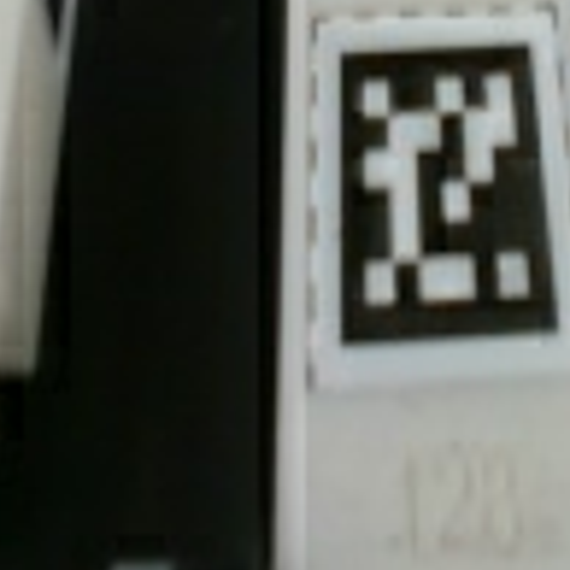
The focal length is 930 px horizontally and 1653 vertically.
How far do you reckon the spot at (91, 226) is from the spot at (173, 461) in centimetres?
3.6
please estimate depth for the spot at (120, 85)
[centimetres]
21.6
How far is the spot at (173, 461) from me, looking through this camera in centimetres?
19.2
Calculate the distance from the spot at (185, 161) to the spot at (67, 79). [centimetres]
3.0
